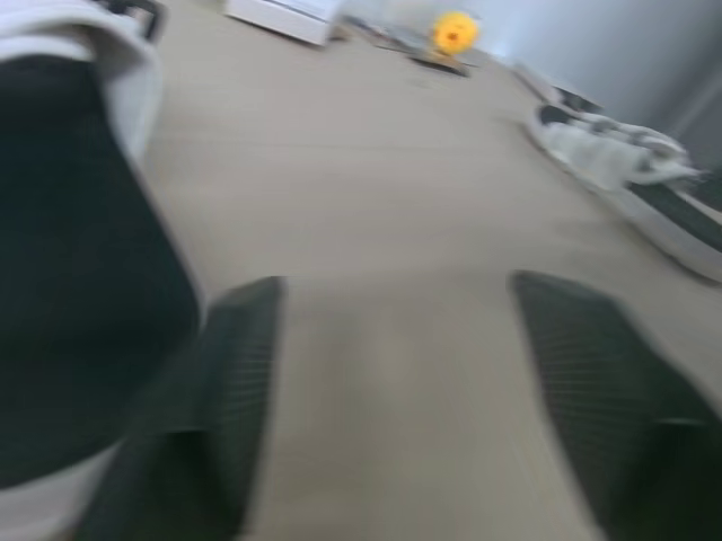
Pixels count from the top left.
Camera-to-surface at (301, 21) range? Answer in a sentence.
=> Its depth is about 42.2 cm.
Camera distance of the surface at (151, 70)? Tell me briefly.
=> Depth: 14.9 cm.
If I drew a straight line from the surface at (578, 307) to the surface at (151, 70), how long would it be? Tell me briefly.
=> Close to 15.1 cm.
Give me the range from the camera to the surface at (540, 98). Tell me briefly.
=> 69.2 cm.
